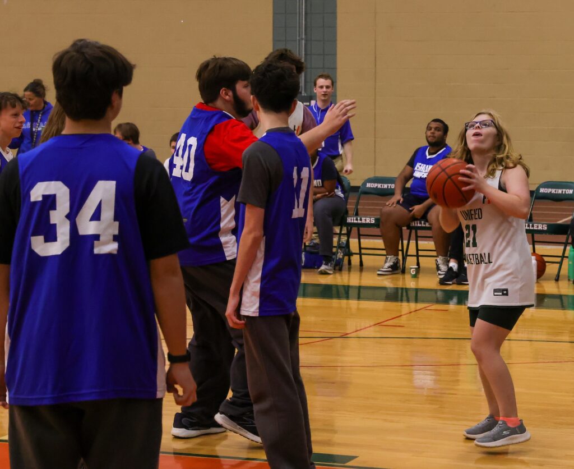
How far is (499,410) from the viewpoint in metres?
7.24

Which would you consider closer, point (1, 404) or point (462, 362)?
point (1, 404)

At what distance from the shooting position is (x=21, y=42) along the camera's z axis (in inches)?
1020

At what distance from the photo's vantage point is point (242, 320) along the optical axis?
6.00m

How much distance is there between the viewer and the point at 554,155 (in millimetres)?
22939

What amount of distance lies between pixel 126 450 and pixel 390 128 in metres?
20.4

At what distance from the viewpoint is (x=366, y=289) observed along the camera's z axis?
15.4m

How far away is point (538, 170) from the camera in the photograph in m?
23.1

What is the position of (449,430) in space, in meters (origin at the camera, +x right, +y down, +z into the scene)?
(0.77, 0.93, 7.61)

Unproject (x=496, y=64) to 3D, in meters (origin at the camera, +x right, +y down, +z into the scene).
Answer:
(3.00, -2.43, 22.99)

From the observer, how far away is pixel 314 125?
11789 millimetres

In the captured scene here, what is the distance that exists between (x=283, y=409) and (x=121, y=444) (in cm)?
211

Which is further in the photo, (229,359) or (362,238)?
(362,238)

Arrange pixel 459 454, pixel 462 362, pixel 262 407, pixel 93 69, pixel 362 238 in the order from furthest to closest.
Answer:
pixel 362 238
pixel 462 362
pixel 459 454
pixel 262 407
pixel 93 69

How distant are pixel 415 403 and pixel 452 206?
1725mm

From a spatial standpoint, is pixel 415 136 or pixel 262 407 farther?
pixel 415 136

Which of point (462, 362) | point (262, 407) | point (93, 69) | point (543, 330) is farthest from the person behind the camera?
point (543, 330)

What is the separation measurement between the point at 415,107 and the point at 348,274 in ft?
22.8

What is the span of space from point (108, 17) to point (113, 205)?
22025mm

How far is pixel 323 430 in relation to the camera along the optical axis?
7.63 metres

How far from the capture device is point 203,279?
23.2ft

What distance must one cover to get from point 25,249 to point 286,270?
2230mm

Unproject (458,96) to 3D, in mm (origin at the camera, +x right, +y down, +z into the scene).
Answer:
(2489, -2009, 23293)
